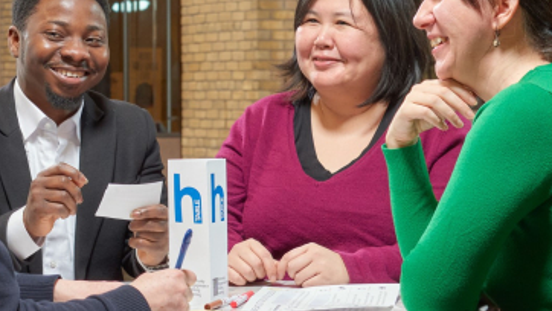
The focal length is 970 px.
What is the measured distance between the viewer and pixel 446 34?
209cm

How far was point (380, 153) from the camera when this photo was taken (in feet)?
8.37

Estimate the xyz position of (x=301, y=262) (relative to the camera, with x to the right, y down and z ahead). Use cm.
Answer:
(6, 25, 228)

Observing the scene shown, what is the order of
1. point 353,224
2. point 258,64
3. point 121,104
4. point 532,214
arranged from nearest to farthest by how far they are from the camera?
1. point 532,214
2. point 353,224
3. point 121,104
4. point 258,64

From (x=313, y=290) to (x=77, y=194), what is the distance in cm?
59

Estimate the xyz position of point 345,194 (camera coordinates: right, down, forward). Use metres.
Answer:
(0.18, 0.10, 2.52)

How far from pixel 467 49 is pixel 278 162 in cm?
74

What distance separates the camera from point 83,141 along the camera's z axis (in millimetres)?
2783

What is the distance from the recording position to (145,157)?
2.87 m

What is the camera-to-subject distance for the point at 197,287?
2.00 metres

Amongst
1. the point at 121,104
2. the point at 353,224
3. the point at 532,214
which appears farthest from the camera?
the point at 121,104

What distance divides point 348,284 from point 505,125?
0.65 m

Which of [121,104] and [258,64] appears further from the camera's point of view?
[258,64]

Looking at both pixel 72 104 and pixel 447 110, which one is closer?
pixel 447 110

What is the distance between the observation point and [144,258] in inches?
91.6

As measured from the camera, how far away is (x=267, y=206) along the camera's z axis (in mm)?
2609

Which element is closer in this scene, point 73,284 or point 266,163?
point 73,284

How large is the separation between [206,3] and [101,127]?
7.15 meters

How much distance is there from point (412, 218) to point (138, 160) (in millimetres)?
959

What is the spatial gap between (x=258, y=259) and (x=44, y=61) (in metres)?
0.92

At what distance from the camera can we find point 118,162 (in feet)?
9.10

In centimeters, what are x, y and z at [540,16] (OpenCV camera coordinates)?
(55, -29, 206)

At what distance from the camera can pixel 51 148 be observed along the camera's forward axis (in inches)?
110
